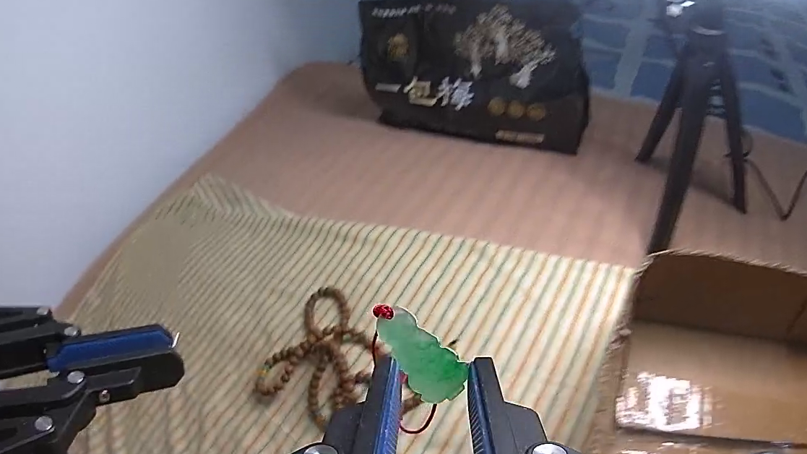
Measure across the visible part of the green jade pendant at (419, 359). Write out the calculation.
True size ≈ 3.1 cm
Edge pixels: (376, 320), (458, 393)
Apparent size = √((458 - 376)² + (393 - 320)²) = 110 px
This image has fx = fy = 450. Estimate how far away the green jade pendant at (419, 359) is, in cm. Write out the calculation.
Distance from the camera = focal length · true size / apparent size = 450 · 3.1 / 110 = 12.7 cm
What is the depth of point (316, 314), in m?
0.325
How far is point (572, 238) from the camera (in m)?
0.338
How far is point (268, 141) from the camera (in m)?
0.517
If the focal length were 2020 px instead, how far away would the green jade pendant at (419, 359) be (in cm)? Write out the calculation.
Distance from the camera = focal length · true size / apparent size = 2020 · 3.1 / 110 = 56.9 cm
